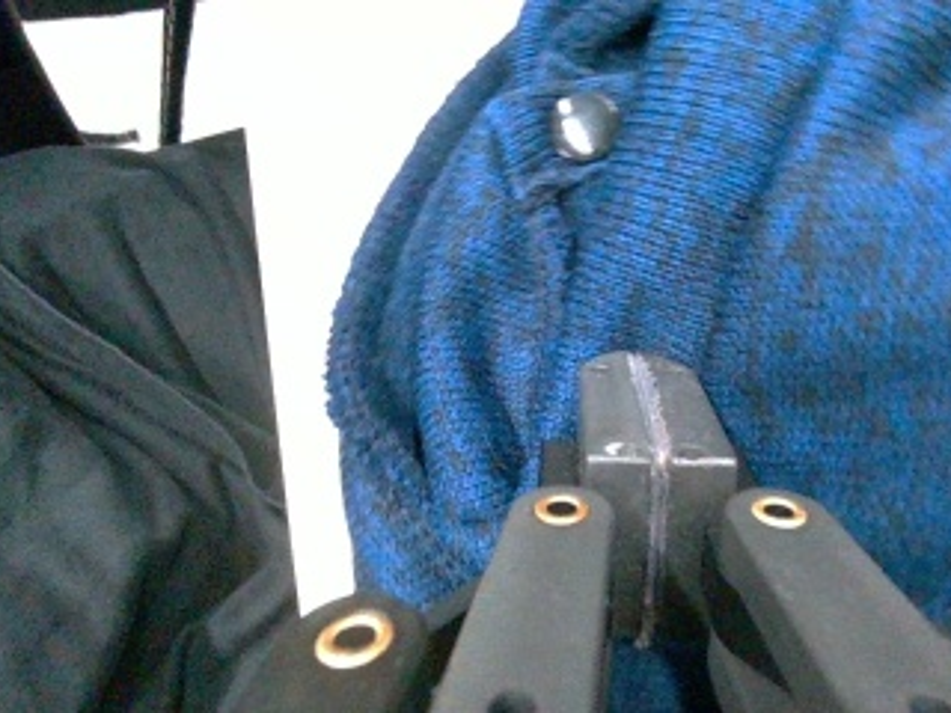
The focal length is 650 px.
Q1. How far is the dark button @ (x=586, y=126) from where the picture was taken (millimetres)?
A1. The dark button @ (x=586, y=126) sits about 135 millimetres away.

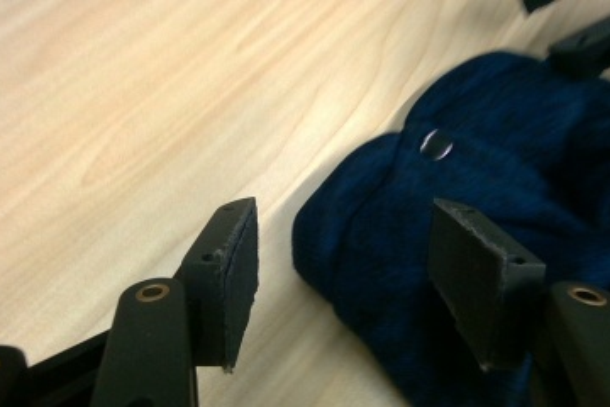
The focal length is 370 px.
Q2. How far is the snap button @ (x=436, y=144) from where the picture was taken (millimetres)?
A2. The snap button @ (x=436, y=144) sits about 170 millimetres away.

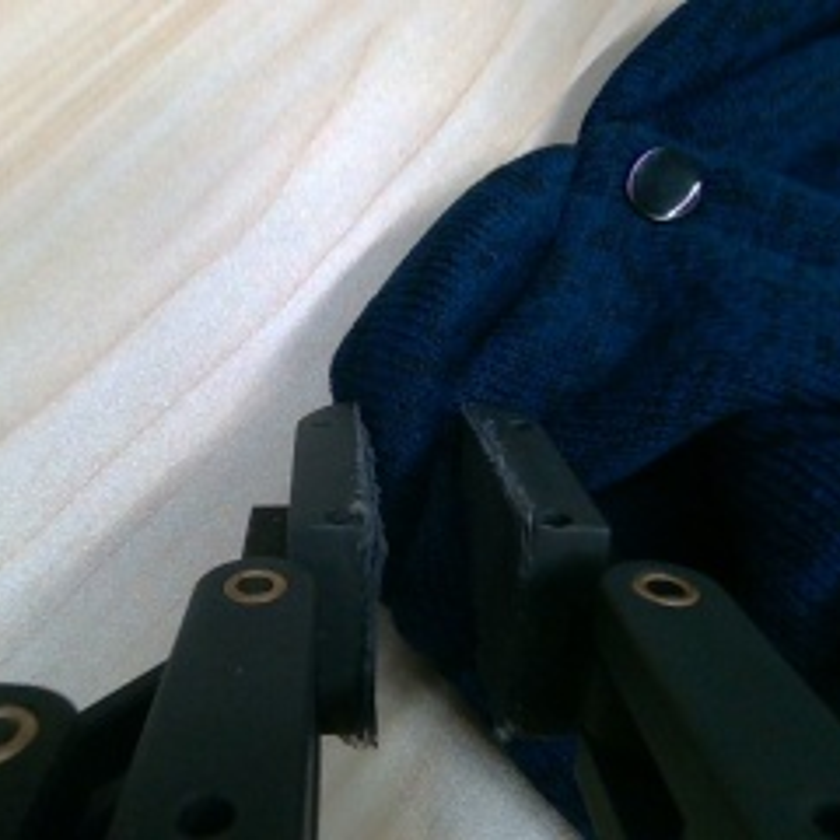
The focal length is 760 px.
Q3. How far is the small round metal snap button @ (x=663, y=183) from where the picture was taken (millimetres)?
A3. The small round metal snap button @ (x=663, y=183) sits about 113 millimetres away.

